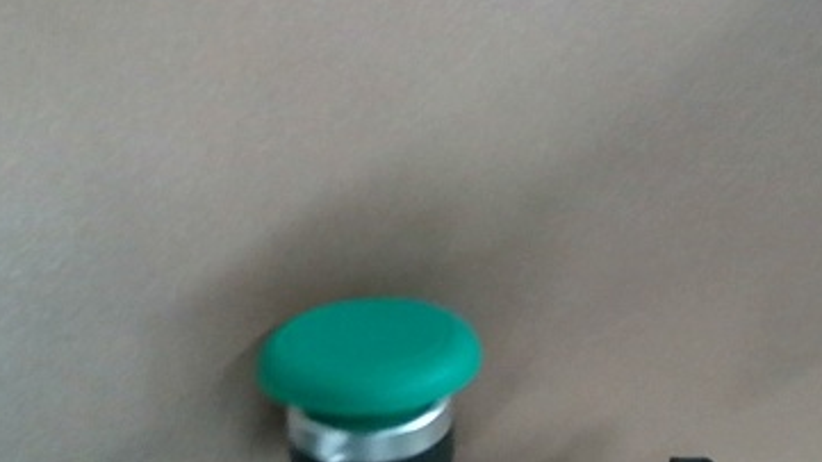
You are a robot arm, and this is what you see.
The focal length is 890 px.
### how long the green cap located at [363, 360] is? Tell me briefly.
3.9 centimeters, roughly.

